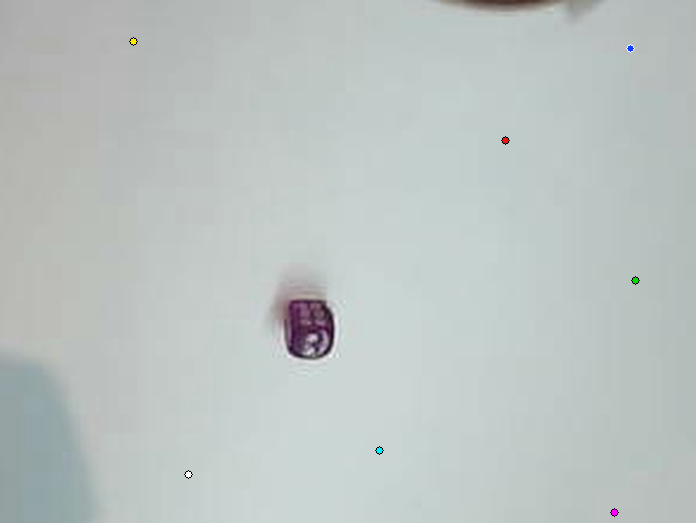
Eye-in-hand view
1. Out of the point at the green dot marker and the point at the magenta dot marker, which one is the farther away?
the point at the magenta dot marker
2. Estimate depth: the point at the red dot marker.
roughly 0.269 m
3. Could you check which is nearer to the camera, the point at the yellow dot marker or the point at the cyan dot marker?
the point at the yellow dot marker
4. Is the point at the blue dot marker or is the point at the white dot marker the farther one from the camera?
the point at the white dot marker
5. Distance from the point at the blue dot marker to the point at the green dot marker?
roughly 0.074 m
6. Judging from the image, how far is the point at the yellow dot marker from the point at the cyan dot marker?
roughly 0.155 m
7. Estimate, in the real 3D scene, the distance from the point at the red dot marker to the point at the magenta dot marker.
roughly 0.169 m
